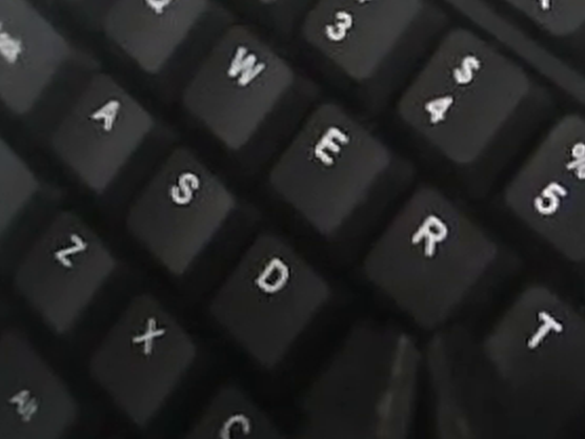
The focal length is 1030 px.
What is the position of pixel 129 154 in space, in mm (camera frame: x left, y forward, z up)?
(24, 158, 10)

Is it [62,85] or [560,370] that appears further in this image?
[62,85]

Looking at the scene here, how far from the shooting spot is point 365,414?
9.4 cm

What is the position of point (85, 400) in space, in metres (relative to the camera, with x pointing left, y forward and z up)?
(0.030, 0.157, -0.026)

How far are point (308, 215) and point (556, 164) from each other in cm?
3.5

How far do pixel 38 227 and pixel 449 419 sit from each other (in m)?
0.090

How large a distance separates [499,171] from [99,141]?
0.207 ft

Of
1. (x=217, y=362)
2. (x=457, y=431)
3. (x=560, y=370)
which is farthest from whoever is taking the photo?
(x=217, y=362)

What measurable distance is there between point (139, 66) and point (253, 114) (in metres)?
0.022

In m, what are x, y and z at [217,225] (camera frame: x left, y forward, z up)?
(0.010, 0.149, -0.001)

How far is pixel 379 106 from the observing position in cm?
14.0

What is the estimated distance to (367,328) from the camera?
5.41 inches

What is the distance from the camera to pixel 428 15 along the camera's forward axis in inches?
5.39

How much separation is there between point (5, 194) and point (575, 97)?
0.294 ft

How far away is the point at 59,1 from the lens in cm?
16.8

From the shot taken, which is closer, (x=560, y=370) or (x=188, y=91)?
(x=560, y=370)

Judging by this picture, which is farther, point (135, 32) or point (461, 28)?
point (135, 32)

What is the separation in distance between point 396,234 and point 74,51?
0.203 ft

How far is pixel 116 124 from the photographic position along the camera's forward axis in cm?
15.9

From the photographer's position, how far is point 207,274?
149mm

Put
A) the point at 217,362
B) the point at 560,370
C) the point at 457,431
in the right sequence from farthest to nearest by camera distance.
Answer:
the point at 217,362 → the point at 560,370 → the point at 457,431

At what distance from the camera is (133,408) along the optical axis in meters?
0.152

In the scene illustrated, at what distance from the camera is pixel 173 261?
0.151m
